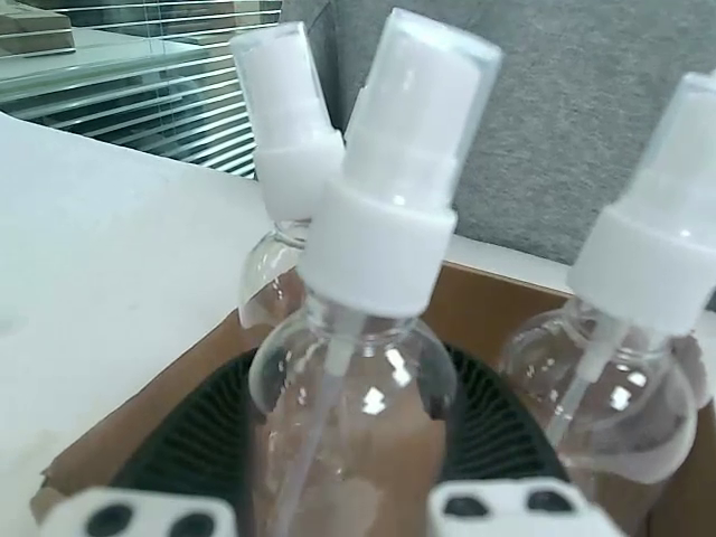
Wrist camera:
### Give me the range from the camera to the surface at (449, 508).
2.9 inches

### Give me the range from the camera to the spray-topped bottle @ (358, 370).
3.8 inches

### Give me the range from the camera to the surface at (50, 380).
8.6 inches

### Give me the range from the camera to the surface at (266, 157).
4.6 inches

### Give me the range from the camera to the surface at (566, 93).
11.5 inches

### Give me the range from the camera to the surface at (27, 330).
9.6 inches

